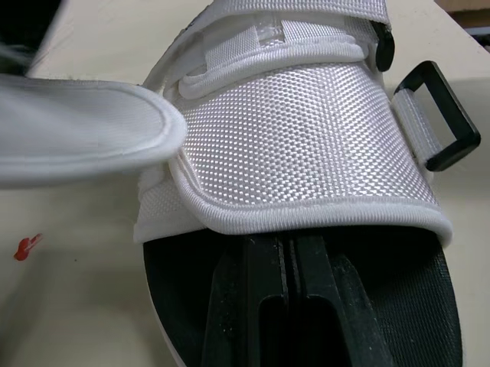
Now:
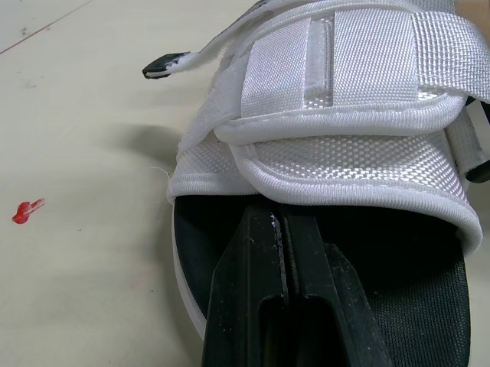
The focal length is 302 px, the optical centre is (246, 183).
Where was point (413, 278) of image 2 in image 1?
[393, 279]
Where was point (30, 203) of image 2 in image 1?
[29, 239]
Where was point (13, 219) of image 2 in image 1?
[15, 256]
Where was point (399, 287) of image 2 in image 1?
[379, 289]
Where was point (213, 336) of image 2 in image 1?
on the gripper
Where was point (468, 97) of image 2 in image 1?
moved
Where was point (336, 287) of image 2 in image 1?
on the gripper
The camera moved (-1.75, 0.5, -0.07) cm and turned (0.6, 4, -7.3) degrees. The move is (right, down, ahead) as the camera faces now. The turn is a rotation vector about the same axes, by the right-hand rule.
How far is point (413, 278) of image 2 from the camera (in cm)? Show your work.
Match in image 1: (393, 279)
Lens distortion: small
Without the rotation = (393, 279) rotated by (-0.6, -4, 7.3) degrees = (355, 296)
Parallax in x = 355 - 413 = -58 px
Pixels from centre = 355 - 246 = 109 px
Depth = (focal length * move right - pixels from centre * move ahead) / parallax = (302 * (-1.75) - 109 * (-0.07)) / (-58) = (-528.5 - (-7.63)) / (-58) = -520.87 / (-58) = 9.0 cm
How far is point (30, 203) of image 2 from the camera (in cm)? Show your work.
Match in image 1: (29, 239)
Lens distortion: small
Without the rotation = (29, 239) rotated by (-0.6, -4, 7.3) degrees = (-11, 214)
Parallax in x = -11 - 30 = -41 px
Pixels from centre = -11 - 246 = -257 px
Depth = (focal length * move right - pixels from centre * move ahead) / parallax = (302 * (-1.75) - (-257) * (-0.07)) / (-41) = (-528.5 - 17.99) / (-41) = -546.49 / (-41) = 13.3 cm
